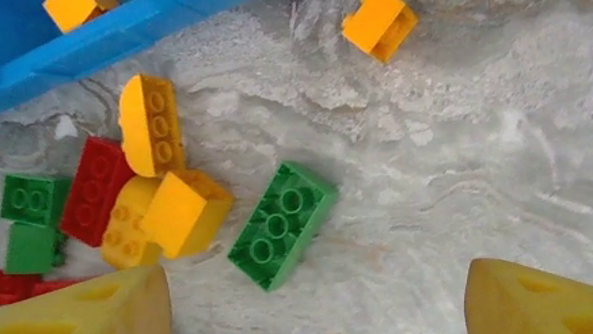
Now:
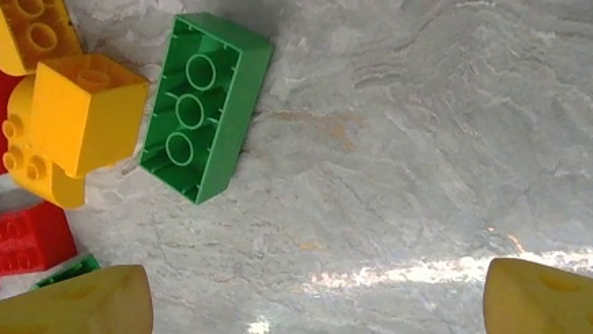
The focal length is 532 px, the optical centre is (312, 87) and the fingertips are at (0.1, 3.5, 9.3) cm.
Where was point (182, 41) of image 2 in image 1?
[283, 178]
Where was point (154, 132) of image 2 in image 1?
[245, 235]
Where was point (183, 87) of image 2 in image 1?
[275, 208]
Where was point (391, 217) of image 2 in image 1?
[400, 323]
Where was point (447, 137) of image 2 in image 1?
[446, 272]
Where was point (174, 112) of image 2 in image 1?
[264, 224]
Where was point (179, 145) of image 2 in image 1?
[261, 248]
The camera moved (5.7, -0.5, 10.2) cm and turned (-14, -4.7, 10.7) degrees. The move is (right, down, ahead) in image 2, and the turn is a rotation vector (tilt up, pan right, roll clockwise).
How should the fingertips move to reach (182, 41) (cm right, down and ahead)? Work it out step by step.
Same point in image 1: (283, 178)
Lens distortion: small
With the camera's turn undone = (283, 178) rotated by (14, 4.7, -10.7) degrees = (332, 47)
Disparity in x = 332 − 182 = 150 px
Pixels from centre = 332 − 312 = 20 px
Depth = (focal length × move right − pixels from centre × move ahead) / disparity = (532 × 5.7 − 20 × 10.2) / 150 = (3032.4 − 204) / 150 = 2828.4 / 150 = 18.9 cm
Right of the camera = (x − centre x) × depth / focal length = (182 − 312) × 18.9 / 532 = -4.6 cm
Down from the camera = (y − centre y) × depth / focal length = (41 − 87) × 18.9 / 532 = -1.6 cm
From the fingertips = (right, down, depth) − fingertips = (-4.6, -1.6, 18.9) − (0.1, 3.5, 9.3) = (-4.7, -5.1, 9.6) cm
Is that point where the fingertips would close? no
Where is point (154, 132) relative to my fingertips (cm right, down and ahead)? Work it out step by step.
Same point in image 1: (245, 235)
Lens distortion: small
With the camera's turn undone = (245, 235) rotated by (14, 4.7, -10.7) degrees = (306, 107)
Disparity in x = 306 − 154 = 152 px
Pixels from centre = 306 − 312 = -6 px
Depth = (focal length × move right − pixels from centre × move ahead) / disparity = (532 × 5.7 − (-6) × 10.2) / 152 = (3032.4 − (-61.2)) / 152 = 3093.6 / 152 = 20.4 cm
Right of the camera = (x − centre x) × depth / focal length = (154 − 312) × 20.4 / 532 = -6.1 cm
Down from the camera = (y − centre y) × depth / focal length = (132 − 87) × 20.4 / 532 = 1.7 cm
From the fingertips = (right, down, depth) − fingertips = (-6.1, 1.7, 20.4) − (0.1, 3.5, 9.3) = (-6.2, -1.8, 11.1) cm
Is that point where the fingertips would close? no
